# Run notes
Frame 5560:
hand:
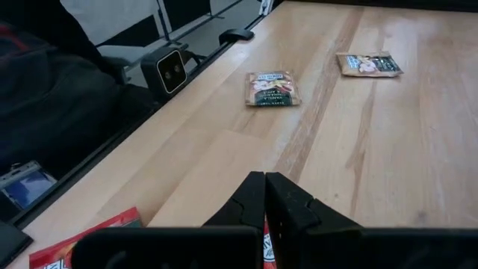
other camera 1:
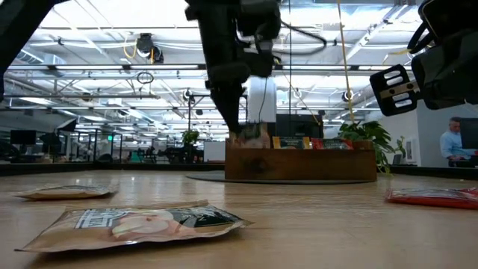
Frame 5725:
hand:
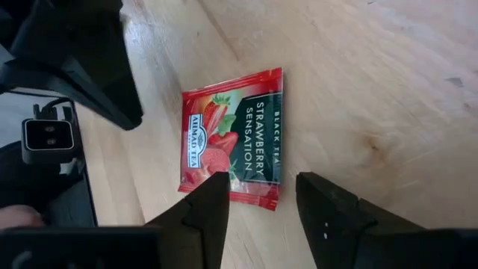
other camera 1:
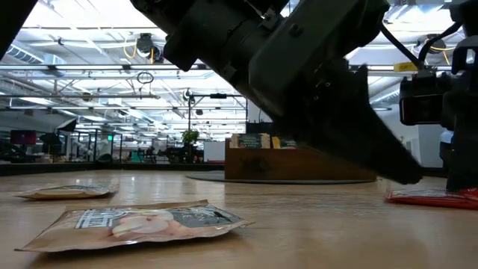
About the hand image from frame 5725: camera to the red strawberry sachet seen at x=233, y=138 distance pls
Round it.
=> 13 cm, roughly.
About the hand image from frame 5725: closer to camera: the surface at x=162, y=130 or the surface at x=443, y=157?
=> The surface at x=443, y=157.
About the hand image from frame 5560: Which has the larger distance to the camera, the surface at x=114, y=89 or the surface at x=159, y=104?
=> The surface at x=114, y=89, by depth.
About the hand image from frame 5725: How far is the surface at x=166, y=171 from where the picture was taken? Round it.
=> 17 cm from the camera.
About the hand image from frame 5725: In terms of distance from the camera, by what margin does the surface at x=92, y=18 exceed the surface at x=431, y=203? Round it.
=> 6 cm, approximately.
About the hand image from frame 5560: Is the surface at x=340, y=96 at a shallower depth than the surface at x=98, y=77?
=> yes
